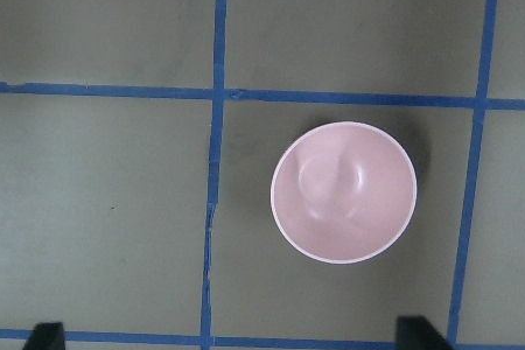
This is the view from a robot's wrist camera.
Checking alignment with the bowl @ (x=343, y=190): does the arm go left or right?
right

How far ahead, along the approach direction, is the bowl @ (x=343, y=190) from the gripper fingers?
34 centimeters

